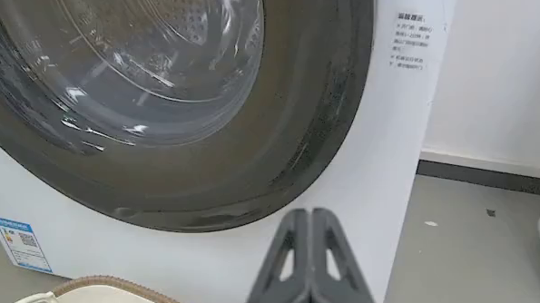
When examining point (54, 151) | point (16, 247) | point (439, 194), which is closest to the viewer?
point (54, 151)

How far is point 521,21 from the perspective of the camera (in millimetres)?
828

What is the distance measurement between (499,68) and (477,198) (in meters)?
0.287

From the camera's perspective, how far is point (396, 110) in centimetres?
42.1

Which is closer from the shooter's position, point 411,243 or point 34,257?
point 34,257

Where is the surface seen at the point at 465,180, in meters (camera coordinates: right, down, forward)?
(0.453, 0.067, 1.012)

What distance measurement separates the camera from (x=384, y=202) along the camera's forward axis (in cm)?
48.1

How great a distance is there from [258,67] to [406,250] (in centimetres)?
54.1

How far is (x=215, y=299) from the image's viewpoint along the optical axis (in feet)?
2.173

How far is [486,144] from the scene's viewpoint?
96.1 cm

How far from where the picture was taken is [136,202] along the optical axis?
1.776ft

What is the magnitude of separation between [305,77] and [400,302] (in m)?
0.507

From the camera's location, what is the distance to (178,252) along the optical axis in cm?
62.7

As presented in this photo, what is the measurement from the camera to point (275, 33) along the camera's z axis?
38.9 centimetres

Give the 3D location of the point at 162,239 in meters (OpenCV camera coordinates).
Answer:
(-0.148, 0.122, 0.620)

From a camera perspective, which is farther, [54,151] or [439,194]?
[439,194]

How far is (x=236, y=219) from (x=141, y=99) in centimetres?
18.8

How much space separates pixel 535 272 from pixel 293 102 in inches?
25.84

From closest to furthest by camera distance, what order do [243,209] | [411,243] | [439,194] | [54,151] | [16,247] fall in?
[243,209] → [54,151] → [16,247] → [411,243] → [439,194]

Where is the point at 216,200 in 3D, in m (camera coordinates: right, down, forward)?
(-0.058, 0.053, 0.490)

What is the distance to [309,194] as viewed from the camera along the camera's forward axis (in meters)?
0.504

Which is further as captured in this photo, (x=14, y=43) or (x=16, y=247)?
(x=16, y=247)

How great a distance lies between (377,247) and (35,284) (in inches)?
23.67
